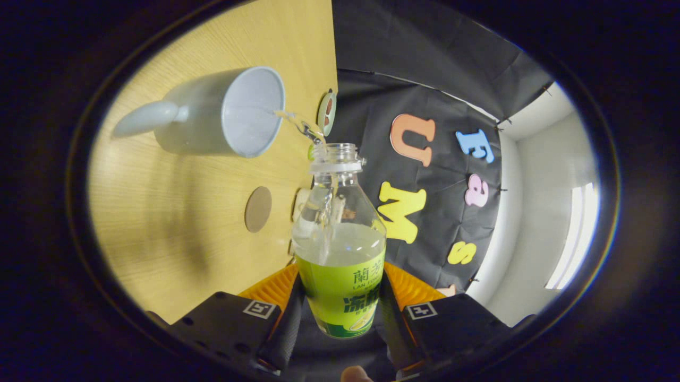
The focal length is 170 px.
> What's the distance between the bottle seen at (340, 254) and the point at (458, 93)?
about 132.3cm
> What's the distance between the point at (425, 168) and the coaster seen at (257, 209)?
about 88.4cm
> What's the distance between the point at (354, 110) and the point at (355, 100)?
about 8.9cm
> What's the distance between the point at (348, 235) and the point at (389, 118)?
about 94.6cm
